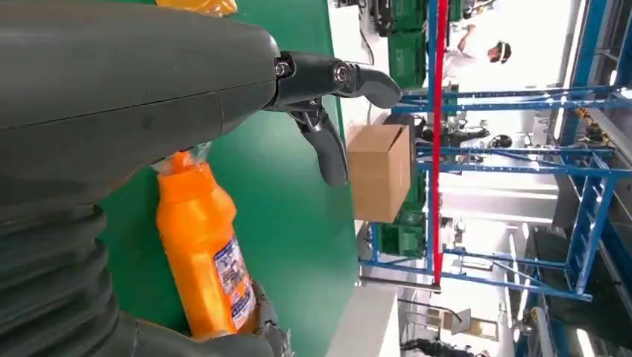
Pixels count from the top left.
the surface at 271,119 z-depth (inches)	19
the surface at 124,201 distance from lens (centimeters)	29
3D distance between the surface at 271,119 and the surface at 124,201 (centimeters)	25
